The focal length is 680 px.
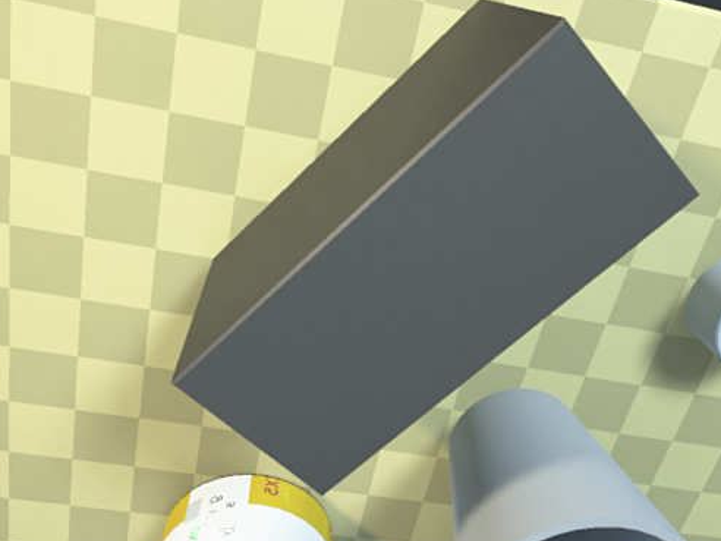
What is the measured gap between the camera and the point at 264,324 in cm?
15.3

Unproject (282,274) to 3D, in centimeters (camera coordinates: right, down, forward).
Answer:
(-1.7, 0.1, 15.2)

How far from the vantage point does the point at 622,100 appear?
0.449 feet

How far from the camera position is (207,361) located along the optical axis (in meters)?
0.16

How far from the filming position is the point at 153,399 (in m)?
0.25

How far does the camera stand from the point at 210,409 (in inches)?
6.34

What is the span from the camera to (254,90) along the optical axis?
204mm

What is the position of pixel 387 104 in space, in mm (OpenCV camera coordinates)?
(7, -46, 190)

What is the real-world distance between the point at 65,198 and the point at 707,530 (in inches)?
11.19

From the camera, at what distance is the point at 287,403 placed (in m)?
0.16

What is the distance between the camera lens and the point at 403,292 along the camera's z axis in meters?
0.15
